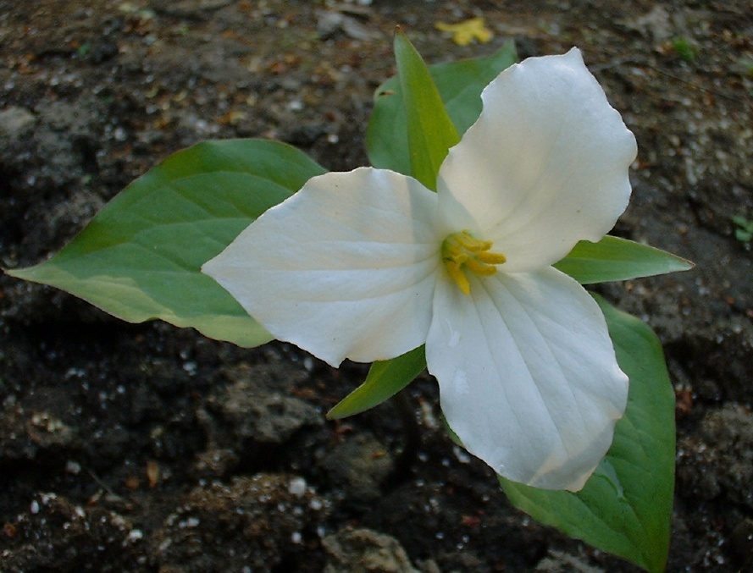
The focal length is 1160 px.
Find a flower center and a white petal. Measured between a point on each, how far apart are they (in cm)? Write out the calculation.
Flower center: pixel (468, 258), depth ~ 23.3 cm
White petal: pixel (340, 266), depth ~ 21.2 cm
Gap in the image plane ~ 2.5 cm
Depth gap = 23.3 - 21.2 = 2.1 cm
Total distance = sqrt(gap in the image plane**2 + depth gap**2) = sqrt(2.5**2 + 2.1**2) = 3.3 cm
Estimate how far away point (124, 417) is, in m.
0.304
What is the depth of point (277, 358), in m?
0.316
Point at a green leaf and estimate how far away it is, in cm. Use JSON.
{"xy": [177, 236], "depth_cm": 25.6}
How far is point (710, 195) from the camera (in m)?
0.364
